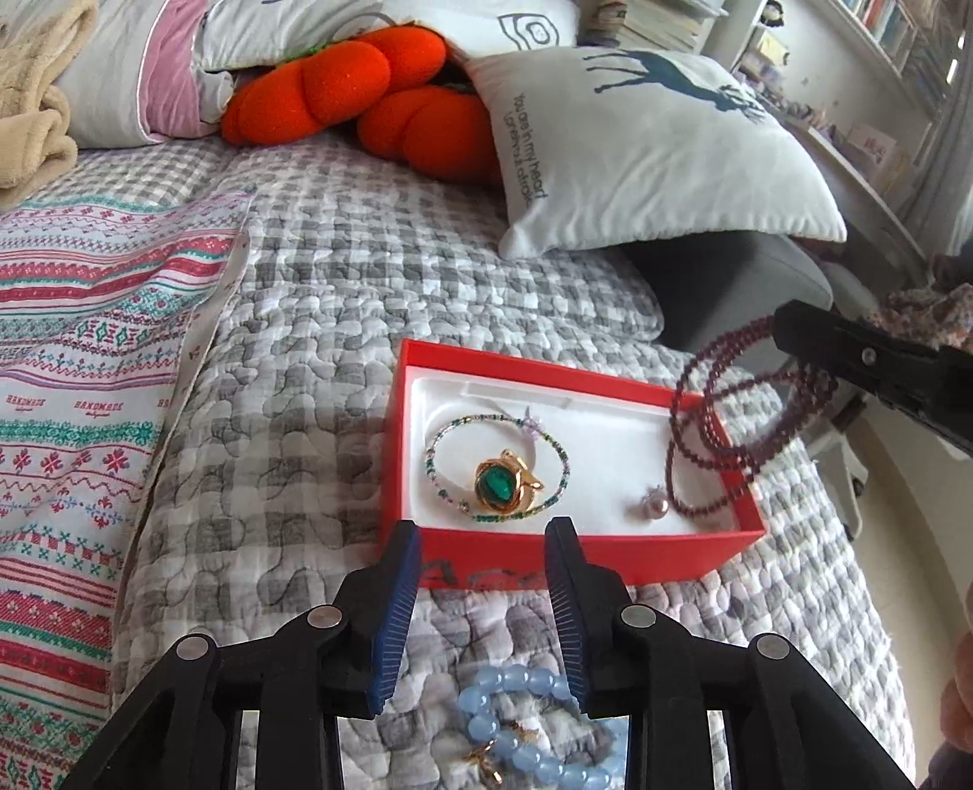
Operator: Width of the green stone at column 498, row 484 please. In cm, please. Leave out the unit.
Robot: 1.5
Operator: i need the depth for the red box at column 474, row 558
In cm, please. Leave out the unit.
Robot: 15.6
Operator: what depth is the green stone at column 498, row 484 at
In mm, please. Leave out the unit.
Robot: 168
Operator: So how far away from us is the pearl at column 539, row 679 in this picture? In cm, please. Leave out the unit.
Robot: 16.3
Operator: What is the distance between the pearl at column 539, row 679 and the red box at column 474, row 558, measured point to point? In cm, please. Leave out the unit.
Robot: 6.5
